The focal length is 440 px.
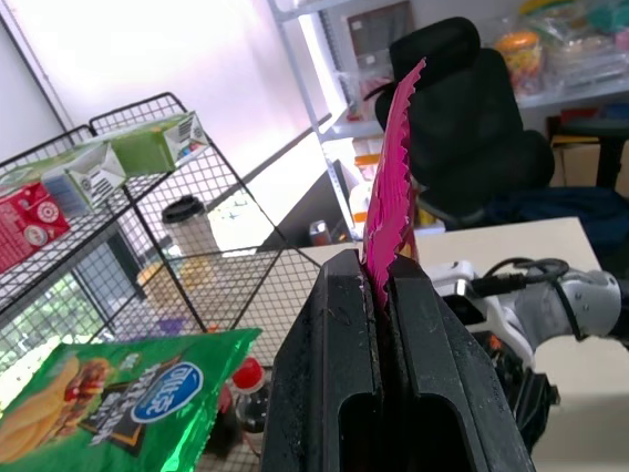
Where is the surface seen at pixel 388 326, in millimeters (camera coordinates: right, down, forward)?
(12, 15, 72)

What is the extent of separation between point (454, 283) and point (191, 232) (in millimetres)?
511

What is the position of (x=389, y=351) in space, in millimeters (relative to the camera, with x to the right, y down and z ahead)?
(12, 18, 69)

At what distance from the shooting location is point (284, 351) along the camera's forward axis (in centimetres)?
7.0

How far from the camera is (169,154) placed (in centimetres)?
45.1

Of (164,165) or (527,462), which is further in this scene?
(164,165)

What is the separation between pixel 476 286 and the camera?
33.3 centimetres

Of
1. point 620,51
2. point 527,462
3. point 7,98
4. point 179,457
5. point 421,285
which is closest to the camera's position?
point 527,462

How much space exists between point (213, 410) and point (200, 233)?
49.2 centimetres

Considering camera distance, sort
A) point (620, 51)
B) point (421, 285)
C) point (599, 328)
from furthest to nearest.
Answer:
1. point (620, 51)
2. point (599, 328)
3. point (421, 285)

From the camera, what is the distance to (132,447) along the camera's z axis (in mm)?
276

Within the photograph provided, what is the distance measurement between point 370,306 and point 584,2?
1.56 metres

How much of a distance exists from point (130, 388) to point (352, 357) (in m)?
0.31

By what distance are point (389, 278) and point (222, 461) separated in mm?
481

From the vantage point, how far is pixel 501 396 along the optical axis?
63mm

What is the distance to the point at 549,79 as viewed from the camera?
1.29 meters

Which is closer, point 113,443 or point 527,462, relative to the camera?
point 527,462

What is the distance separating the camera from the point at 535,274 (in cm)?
35.7

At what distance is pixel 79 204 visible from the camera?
409mm

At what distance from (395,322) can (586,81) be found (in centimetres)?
147.0

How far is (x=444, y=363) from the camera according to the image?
0.06m

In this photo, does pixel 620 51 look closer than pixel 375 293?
No

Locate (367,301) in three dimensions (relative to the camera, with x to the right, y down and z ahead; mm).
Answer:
(9, 11, 75)
